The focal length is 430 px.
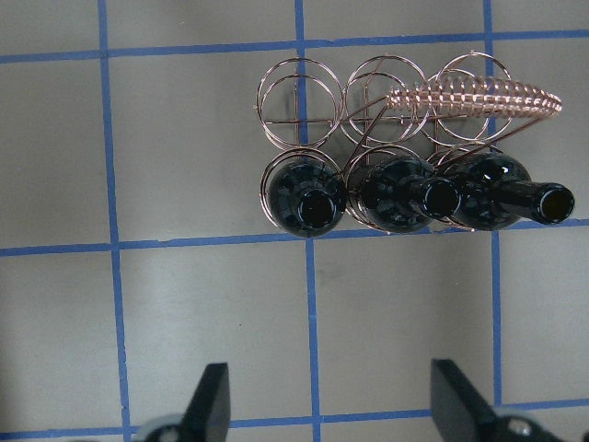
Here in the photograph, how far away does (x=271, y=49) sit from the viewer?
1.731ft

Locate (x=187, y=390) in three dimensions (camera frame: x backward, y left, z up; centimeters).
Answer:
(-54.6, 14.5, -22.2)

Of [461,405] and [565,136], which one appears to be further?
[565,136]

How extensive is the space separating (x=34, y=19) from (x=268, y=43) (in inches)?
11.37

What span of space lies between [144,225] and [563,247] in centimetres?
53.7

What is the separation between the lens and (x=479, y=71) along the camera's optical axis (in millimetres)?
535

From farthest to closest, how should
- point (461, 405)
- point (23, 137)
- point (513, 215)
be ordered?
point (23, 137) > point (513, 215) > point (461, 405)

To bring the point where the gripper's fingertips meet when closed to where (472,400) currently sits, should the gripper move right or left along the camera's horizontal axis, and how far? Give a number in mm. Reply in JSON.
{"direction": "right", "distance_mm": 39}

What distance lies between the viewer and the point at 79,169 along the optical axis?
52.9 centimetres

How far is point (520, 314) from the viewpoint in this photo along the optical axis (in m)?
0.55

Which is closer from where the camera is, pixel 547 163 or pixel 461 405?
pixel 461 405

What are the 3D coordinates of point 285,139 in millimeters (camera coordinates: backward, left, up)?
(-534, 18, 99)

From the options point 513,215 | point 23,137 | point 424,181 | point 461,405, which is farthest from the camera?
point 23,137

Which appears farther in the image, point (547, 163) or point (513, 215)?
point (547, 163)

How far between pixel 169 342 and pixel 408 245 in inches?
12.93

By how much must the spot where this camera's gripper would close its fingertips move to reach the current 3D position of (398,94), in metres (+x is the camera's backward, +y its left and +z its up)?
(-0.064, -0.041, 0.125)

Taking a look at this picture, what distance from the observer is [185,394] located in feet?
1.79

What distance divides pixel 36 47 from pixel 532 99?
0.56 meters

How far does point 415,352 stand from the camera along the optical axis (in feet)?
1.81

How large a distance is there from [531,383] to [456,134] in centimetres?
34.0

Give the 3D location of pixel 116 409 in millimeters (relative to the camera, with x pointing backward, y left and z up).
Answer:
(-545, 236, -246)

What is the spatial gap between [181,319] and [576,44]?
0.61 m

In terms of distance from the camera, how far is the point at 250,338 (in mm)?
545

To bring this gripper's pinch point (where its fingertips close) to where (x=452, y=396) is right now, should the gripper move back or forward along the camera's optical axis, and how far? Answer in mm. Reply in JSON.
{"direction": "back", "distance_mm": 26}

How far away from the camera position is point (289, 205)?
362mm

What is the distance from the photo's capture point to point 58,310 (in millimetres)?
537

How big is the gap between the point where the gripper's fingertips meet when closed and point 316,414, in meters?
0.44
